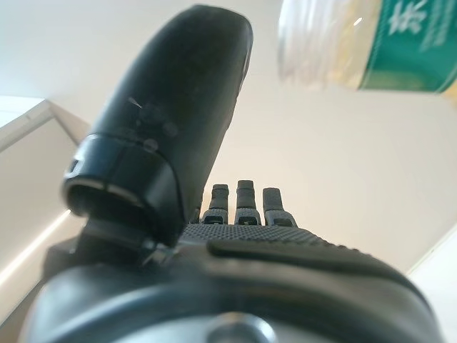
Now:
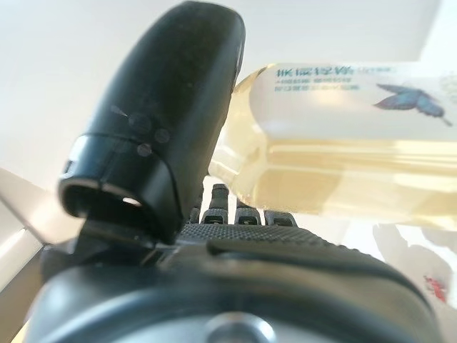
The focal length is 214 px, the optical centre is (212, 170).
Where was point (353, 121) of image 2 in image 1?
out of view
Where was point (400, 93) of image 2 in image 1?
out of view
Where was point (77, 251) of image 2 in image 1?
on the gripper
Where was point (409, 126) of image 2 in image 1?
out of view
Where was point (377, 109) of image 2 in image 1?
out of view
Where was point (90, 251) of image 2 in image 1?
on the gripper
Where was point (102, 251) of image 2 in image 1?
on the gripper
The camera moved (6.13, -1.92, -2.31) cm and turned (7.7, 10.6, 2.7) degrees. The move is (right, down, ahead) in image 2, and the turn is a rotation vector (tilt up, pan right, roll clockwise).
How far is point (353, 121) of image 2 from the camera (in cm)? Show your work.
Same point in image 1: out of view, so can't triangulate
Depth ≈ 8.3 cm
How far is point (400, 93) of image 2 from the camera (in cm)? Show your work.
Same point in image 1: out of view, so can't triangulate
Depth ≈ 8.0 cm
